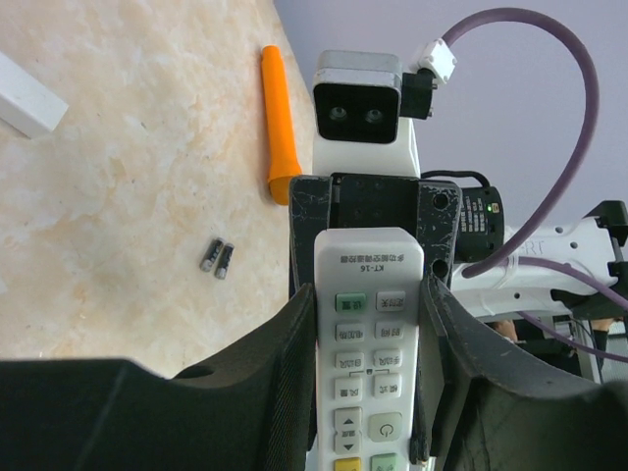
- How much left-right adjustment before the fingers are lined up with the remote control seen at x=368, y=259 (cm)?
- left by 0.2 centimetres
